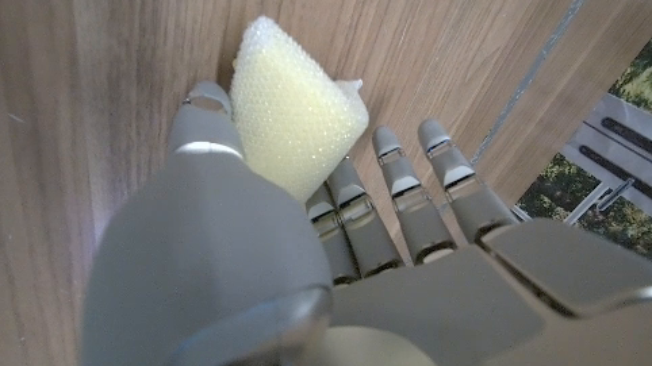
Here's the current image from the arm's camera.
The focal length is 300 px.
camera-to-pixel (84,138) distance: 14.0 cm
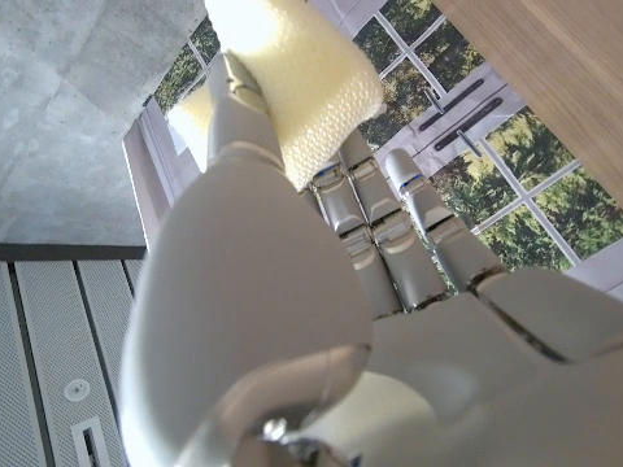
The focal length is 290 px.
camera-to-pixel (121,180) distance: 119.1 cm
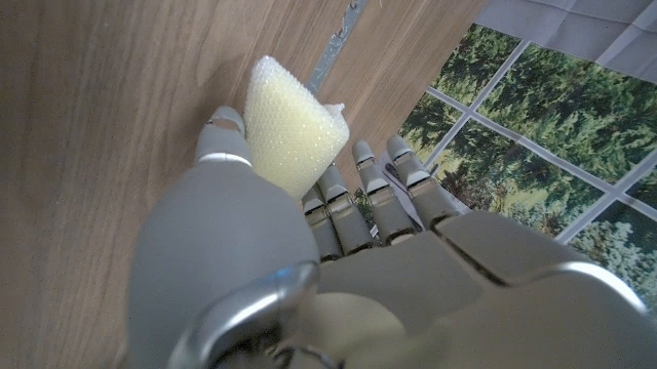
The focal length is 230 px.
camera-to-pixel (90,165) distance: 14.3 cm
